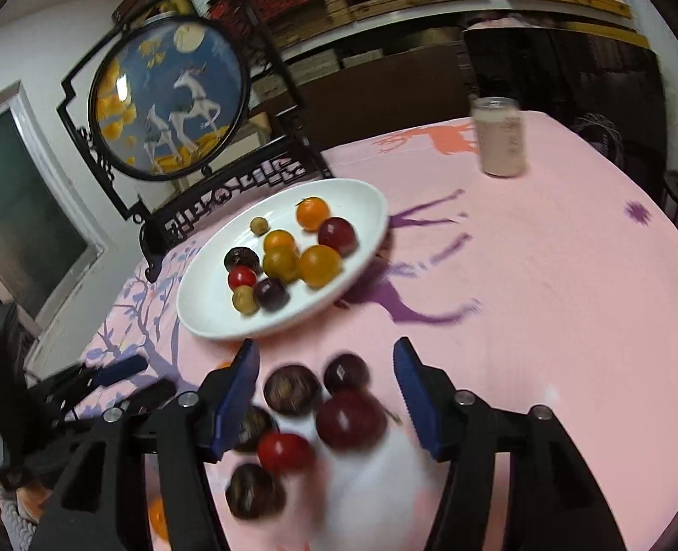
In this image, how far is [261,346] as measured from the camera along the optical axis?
0.239 meters

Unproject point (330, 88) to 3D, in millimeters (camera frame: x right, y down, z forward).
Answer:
(-27, -735, 930)

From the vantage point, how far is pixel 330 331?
22.4cm

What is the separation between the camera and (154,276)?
17.73 inches

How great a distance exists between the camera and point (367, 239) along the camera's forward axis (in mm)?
268

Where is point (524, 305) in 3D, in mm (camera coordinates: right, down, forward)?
(134, 21, 170)

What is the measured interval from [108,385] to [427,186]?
1.321 ft

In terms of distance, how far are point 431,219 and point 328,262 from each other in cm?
12.0

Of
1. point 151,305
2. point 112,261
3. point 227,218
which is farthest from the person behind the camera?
point 112,261

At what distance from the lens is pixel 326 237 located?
0.259 m

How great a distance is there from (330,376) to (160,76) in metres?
0.502

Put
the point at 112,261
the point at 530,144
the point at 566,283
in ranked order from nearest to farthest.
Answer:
the point at 566,283, the point at 530,144, the point at 112,261

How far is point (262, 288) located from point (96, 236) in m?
1.359

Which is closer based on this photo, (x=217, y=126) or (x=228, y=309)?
(x=228, y=309)

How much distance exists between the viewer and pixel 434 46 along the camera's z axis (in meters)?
0.716

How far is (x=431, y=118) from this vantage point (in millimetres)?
913

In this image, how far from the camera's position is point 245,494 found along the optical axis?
0.117 m

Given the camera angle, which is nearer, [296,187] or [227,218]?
[296,187]

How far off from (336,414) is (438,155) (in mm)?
379

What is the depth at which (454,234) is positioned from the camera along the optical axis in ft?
0.810

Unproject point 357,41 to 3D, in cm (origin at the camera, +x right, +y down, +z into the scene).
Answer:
(8.2, -92.4, 82.7)

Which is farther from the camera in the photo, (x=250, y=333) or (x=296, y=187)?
(x=296, y=187)

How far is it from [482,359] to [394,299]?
88mm
